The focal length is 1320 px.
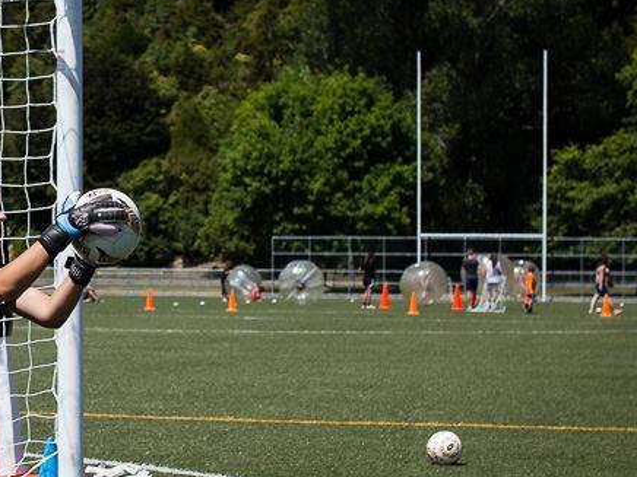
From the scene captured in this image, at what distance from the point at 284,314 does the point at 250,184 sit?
66.6 ft

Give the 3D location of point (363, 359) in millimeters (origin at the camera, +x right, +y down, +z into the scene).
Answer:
(644, 1774, 19463)

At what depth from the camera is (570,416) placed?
43.2 feet

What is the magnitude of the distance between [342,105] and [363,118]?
3.83 ft

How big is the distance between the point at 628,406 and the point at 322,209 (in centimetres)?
3882

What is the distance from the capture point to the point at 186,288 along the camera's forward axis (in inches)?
2039

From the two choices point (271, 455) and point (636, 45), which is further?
point (636, 45)

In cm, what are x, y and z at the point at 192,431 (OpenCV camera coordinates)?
(-111, 170, 1161)

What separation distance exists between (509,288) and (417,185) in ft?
27.6

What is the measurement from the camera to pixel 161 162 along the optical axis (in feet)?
227

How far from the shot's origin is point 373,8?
56059 millimetres

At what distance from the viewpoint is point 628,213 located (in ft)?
173

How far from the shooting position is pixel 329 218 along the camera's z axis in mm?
52609

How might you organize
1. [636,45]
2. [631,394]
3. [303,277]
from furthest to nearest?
[636,45] > [303,277] > [631,394]

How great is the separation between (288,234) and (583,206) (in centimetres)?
1152

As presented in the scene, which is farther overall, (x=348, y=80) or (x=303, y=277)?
(x=348, y=80)

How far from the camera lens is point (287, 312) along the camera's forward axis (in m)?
34.4

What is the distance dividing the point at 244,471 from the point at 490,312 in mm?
26117

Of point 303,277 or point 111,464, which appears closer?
point 111,464

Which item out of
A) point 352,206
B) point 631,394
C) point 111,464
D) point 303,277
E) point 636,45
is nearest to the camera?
point 111,464

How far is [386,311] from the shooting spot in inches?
1404

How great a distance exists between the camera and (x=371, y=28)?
185 feet

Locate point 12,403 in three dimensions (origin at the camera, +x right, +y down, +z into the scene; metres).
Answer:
(-2.05, 1.11, 8.72)
